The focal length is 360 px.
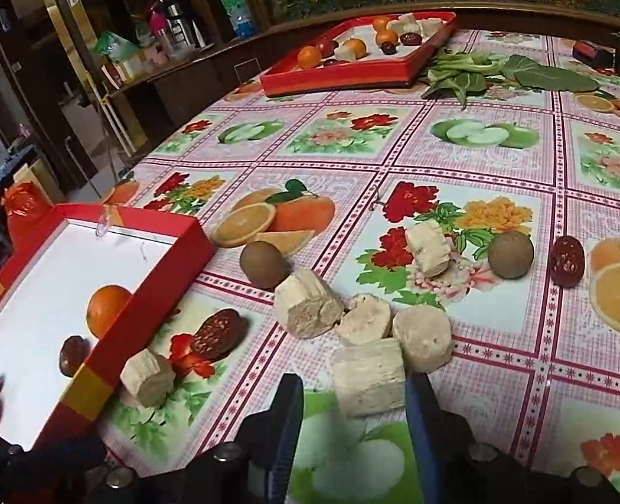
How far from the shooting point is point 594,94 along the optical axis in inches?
10.58

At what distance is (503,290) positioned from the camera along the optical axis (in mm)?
152

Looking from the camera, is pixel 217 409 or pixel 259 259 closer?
pixel 217 409

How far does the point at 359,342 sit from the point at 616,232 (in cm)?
16.0

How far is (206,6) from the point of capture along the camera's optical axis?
4.202 feet

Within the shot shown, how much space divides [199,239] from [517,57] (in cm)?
41.3

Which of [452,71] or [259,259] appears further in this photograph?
[452,71]

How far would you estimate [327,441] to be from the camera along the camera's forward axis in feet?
0.42

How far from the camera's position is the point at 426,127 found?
280 mm

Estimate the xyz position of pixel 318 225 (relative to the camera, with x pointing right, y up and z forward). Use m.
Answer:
(0.005, 0.017, 0.227)

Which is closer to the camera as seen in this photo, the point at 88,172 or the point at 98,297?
the point at 98,297

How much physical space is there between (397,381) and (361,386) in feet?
0.04

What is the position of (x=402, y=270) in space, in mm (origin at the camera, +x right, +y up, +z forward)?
(47, -9, 181)

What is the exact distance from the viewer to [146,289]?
18.6 centimetres

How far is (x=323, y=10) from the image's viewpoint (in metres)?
1.18

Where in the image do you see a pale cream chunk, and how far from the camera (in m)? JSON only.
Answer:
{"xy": [368, 380], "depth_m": 0.119}

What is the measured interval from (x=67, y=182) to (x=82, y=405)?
3951mm

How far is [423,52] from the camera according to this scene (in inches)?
14.35
